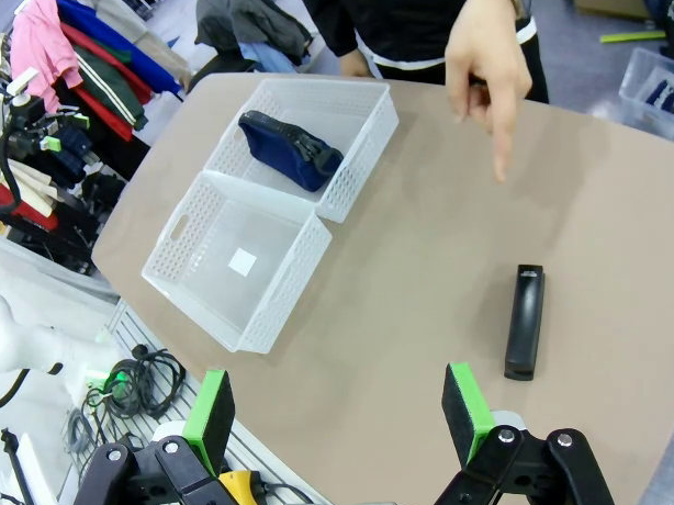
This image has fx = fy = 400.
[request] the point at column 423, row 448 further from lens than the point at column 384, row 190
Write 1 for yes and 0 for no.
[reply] 0
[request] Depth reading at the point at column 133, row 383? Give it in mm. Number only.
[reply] 814
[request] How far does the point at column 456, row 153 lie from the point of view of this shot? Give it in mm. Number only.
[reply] 526
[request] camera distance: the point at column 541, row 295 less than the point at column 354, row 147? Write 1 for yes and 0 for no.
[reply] 1
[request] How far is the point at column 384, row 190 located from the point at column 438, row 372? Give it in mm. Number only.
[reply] 263
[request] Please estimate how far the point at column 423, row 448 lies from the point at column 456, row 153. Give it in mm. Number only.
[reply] 383
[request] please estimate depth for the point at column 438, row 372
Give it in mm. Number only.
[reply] 422
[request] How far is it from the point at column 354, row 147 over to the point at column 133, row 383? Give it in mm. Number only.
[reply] 731
